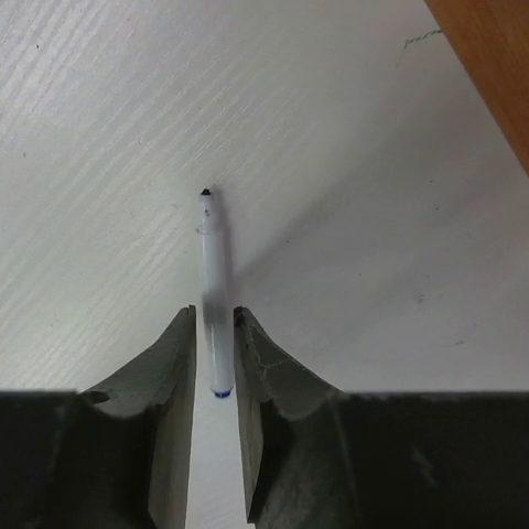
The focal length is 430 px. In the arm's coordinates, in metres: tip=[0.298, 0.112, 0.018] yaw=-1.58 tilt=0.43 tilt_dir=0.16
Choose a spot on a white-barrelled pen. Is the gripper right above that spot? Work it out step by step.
White-barrelled pen: pixel (214, 303)
Going straight down, the gripper lands at: (216, 302)
Gap right in the image ≈ -0.001 m
Gap up in the image ≈ 0.000 m
Image right, in the arm's axes = (cos(yaw), sin(yaw)) = (cos(-1.58), sin(-1.58)) = (-0.009, -1.000)
Image up, in the arm's axes = (-sin(yaw), cos(yaw)) = (1.000, -0.009)
Move = gap right × image right + gap up × image up = -0.001 × (-0.009, -1.000) + 0.000 × (1.000, -0.009) = (0.000, 0.001) m
Goal = tip + move = (0.298, 0.112) + (0.000, 0.001) = (0.298, 0.113) m
Length of the move = √(0.000² + 0.001²) = 0.001 m
Lined up (within 0.02 m)? 0.001 < 0.02, so yes
